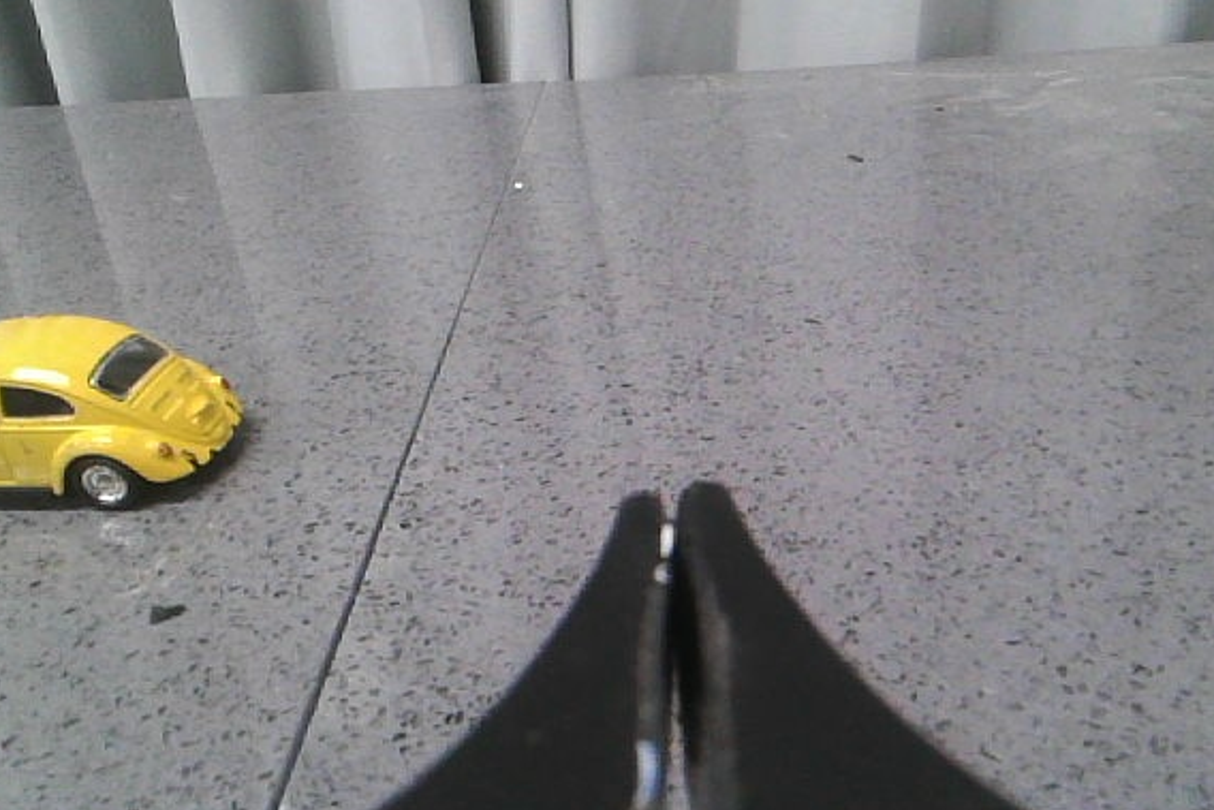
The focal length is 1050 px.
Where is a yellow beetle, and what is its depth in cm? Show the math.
Location: (101, 411)
Edges: (116, 323), (116, 507)
Size in the image = 507 - 323 = 184 px
True size ≈ 5.0 cm
Depth = focal length * true size / size in the image = 1050 * 5.0 / 184 = 28.5 cm
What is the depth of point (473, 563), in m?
0.25
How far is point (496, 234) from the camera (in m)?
0.44
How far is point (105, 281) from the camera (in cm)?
42.1
